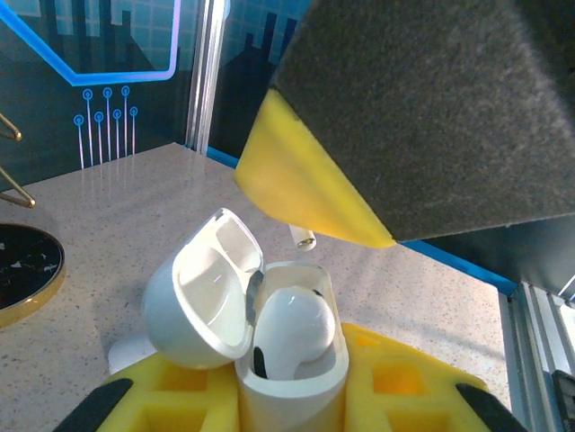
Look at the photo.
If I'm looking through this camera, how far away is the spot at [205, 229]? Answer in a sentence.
Its depth is about 8.0 cm.

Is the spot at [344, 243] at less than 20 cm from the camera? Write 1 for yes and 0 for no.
0

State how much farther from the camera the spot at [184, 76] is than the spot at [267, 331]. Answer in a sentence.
The spot at [184, 76] sits 65.8 cm further back.

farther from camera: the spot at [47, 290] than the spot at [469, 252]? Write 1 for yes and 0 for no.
0

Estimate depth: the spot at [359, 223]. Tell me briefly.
6.1 cm from the camera.

